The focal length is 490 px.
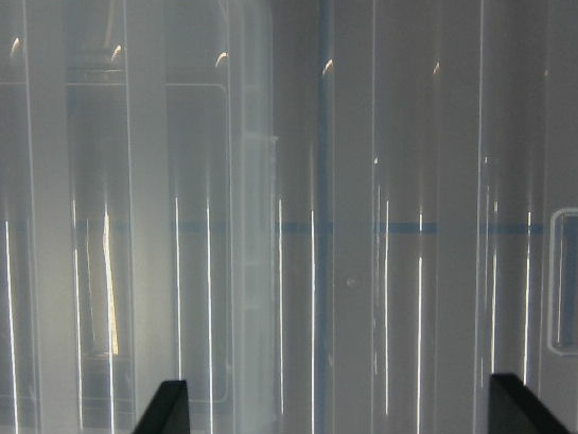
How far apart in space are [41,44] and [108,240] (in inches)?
7.70

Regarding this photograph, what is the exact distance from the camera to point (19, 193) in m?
0.480

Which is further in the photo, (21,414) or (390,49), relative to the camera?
(21,414)

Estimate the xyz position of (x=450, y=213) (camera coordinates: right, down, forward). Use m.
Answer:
(0.156, -0.003, 0.474)

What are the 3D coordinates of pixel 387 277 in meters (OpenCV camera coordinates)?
(0.096, 0.059, 0.481)

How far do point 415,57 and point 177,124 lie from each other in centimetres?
23.4

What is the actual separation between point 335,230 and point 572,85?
26.4 cm

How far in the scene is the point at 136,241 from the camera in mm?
481

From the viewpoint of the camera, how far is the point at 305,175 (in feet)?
1.556

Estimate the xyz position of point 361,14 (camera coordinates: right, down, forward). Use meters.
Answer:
(0.068, -0.191, 0.460)

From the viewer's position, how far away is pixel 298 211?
47.7 centimetres

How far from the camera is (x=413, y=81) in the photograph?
0.464m

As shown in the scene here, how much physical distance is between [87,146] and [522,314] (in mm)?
452

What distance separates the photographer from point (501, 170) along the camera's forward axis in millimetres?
469

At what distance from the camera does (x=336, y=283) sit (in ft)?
1.582

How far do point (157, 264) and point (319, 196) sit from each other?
17.0 cm

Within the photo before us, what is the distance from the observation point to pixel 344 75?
0.465 m

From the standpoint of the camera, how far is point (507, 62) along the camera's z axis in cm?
46.0

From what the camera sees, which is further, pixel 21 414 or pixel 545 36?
pixel 21 414

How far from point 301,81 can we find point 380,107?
0.079 meters
